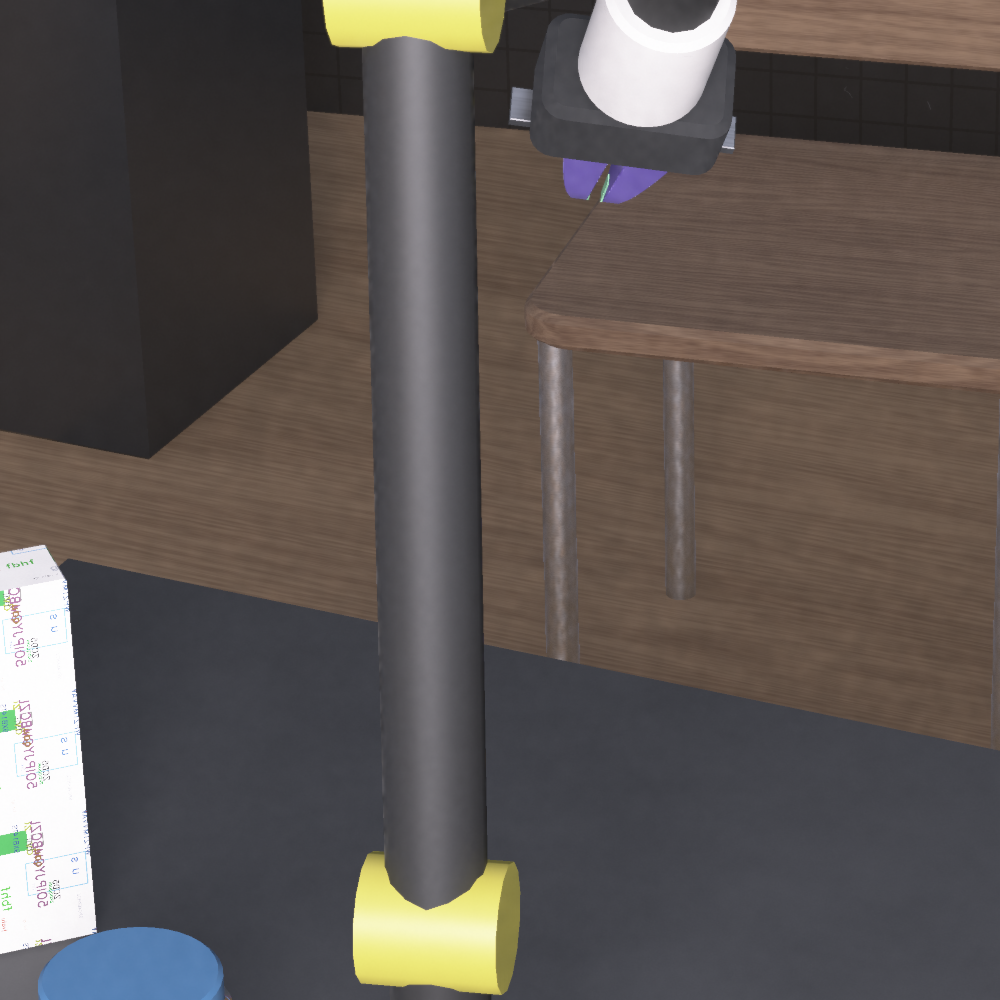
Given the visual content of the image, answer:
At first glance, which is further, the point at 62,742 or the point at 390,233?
the point at 62,742

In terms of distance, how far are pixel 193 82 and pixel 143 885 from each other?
221.2 centimetres

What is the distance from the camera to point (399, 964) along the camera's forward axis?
165.7 cm

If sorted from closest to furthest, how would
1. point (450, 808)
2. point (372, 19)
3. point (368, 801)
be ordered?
1. point (372, 19)
2. point (450, 808)
3. point (368, 801)

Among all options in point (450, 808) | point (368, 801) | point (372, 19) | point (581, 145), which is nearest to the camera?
point (372, 19)

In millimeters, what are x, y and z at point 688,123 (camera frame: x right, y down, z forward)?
(81, -162, 1822)

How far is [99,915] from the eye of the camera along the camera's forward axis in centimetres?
202.1

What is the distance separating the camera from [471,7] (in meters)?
1.501

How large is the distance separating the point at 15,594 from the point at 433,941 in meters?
0.352

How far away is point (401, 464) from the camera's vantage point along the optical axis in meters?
1.582

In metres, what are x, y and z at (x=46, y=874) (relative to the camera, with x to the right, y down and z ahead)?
(-0.213, 0.176, 1.982)

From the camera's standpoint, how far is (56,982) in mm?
1761

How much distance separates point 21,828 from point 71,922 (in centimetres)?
6.0

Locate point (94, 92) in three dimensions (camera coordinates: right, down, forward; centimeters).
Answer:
(-39.0, -39.2, 405.9)

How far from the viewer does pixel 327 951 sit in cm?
198.7

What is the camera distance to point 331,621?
7.470ft

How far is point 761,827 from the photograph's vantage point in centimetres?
207.5

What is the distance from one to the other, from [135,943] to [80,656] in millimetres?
481

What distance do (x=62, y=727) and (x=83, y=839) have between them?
0.062 metres

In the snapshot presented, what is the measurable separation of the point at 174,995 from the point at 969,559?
231.5cm

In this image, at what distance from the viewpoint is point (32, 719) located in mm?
1944

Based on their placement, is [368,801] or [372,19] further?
[368,801]

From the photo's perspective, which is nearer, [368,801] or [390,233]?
[390,233]
